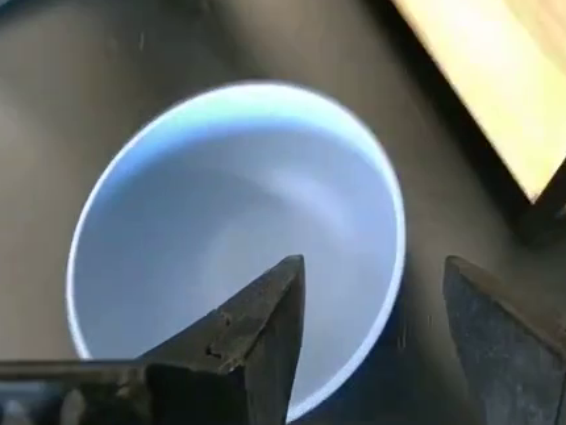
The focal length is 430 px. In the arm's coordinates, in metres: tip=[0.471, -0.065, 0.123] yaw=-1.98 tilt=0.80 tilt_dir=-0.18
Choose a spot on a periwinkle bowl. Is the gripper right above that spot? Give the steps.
Periwinkle bowl: pixel (228, 215)
Spot straight below the gripper: (411, 330)
Offset right in the image ≈ -0.099 m
Offset up in the image ≈ 0.065 m
Image right, in the arm's axes = (cos(yaw), sin(yaw)) = (cos(-1.98), sin(-1.98)) = (-0.398, -0.917)
Image up, in the arm's axes = (-sin(yaw), cos(yaw)) = (0.917, -0.398)
Move = offset right × image right + offset up × image up = -0.099 × (-0.398, -0.917) + 0.065 × (0.917, -0.398) = (0.099, 0.065) m
New position = tip + move = (0.471, -0.065) + (0.099, 0.065) = (0.570, 0.000) m
Distance to move = √(0.099² + 0.065²) = 0.118 m
Lined up (within 0.02 m)? 0.118 ≥ 0.02, so no
